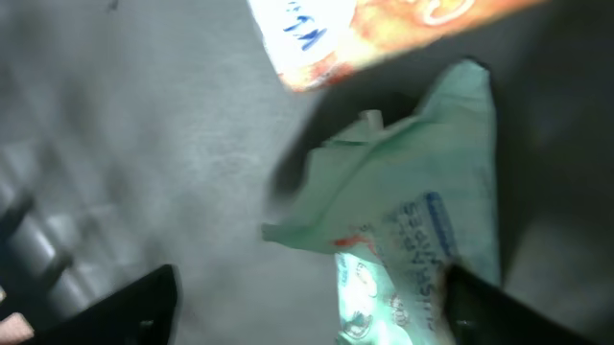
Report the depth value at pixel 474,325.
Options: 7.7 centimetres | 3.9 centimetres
7.7 centimetres
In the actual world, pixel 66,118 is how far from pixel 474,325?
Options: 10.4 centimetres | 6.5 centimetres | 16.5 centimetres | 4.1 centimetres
16.5 centimetres
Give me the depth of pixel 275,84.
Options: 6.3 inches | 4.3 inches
4.3 inches
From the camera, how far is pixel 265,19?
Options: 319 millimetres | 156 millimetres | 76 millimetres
76 millimetres
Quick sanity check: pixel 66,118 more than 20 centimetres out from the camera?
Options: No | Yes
No
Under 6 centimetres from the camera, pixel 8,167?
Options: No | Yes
No
